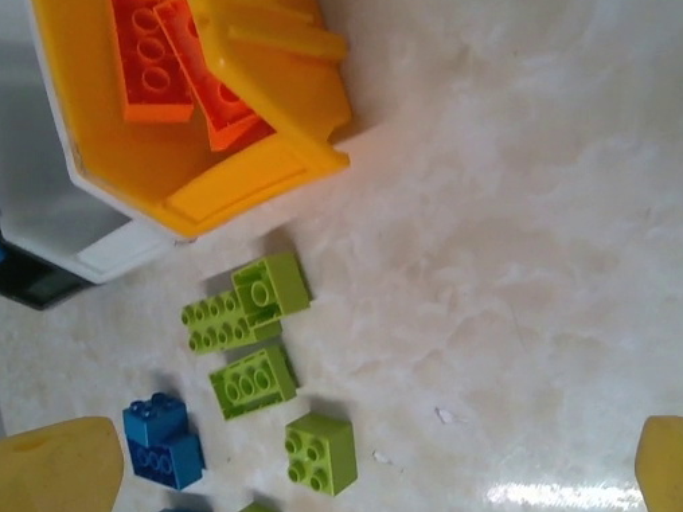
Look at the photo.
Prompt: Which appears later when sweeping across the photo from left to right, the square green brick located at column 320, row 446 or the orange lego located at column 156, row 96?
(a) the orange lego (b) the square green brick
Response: b

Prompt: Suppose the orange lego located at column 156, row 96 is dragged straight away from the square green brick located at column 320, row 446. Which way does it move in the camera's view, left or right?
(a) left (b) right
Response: a

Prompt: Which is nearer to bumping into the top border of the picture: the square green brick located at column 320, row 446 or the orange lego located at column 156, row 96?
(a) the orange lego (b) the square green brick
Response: a

